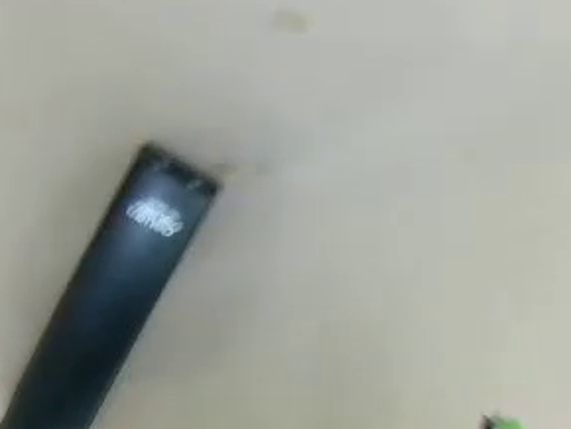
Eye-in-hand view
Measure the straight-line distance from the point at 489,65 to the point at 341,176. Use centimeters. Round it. 7 cm.
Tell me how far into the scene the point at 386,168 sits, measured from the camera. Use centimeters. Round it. 27 cm.
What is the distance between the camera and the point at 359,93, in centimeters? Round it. 26 cm.
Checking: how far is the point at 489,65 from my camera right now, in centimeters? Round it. 27 cm.
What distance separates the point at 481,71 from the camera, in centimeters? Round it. 27 cm.
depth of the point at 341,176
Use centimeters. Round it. 27 cm.
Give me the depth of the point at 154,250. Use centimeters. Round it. 22 cm.
